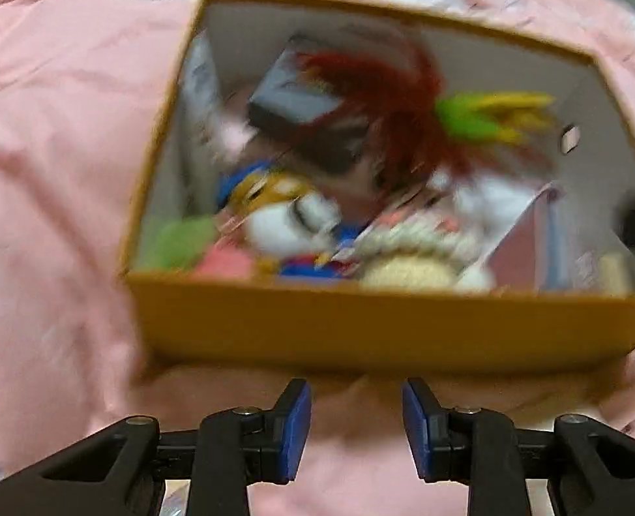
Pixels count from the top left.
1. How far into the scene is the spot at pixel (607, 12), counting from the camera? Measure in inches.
37.5 inches
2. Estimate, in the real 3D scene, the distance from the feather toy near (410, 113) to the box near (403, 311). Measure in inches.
5.9 inches
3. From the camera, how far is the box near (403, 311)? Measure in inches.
8.1 inches
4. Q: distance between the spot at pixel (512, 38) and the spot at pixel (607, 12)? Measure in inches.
38.7 inches
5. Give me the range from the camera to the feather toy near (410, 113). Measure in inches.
11.7 inches
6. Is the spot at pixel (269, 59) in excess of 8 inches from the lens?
yes
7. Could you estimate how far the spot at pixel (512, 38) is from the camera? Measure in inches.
12.2 inches
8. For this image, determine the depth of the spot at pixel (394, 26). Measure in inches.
12.2 inches
